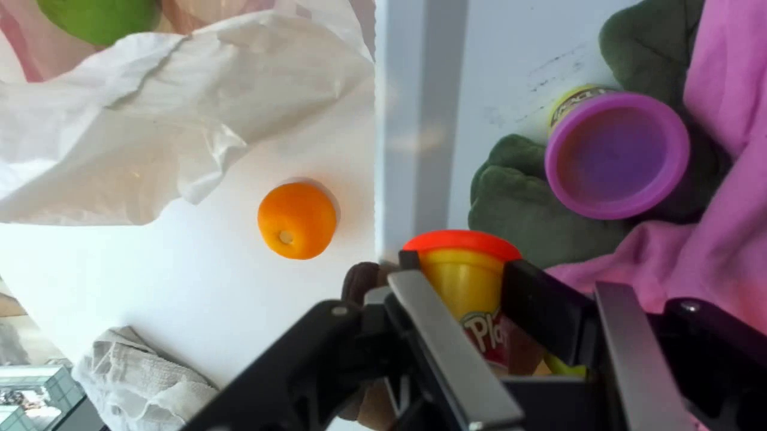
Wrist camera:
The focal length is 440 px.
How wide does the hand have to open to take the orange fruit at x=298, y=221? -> 7.6 cm
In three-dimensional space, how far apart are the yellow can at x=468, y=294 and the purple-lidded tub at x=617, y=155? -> 8.8 cm
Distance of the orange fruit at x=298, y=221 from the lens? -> 40.9 cm
